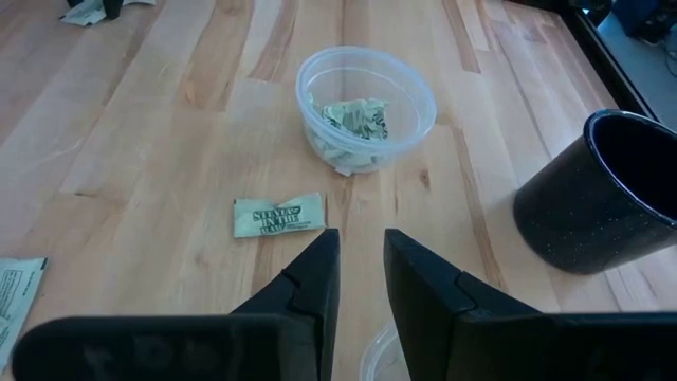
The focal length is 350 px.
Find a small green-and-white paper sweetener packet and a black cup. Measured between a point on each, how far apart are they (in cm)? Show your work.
Small green-and-white paper sweetener packet: pixel (264, 218), depth ≈ 23.4 cm
Black cup: pixel (596, 205), depth ≈ 21.8 cm
Offset across the image ≈ 21.5 cm
Depth offset = 23.4 − 21.8 = 1.6 cm
Total distance = √(offset across the image² + depth offset²) = √(21.5² + 1.6²) = 21.6 cm
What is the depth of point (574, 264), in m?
0.254
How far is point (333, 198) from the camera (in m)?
0.259
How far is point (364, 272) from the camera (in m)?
0.231
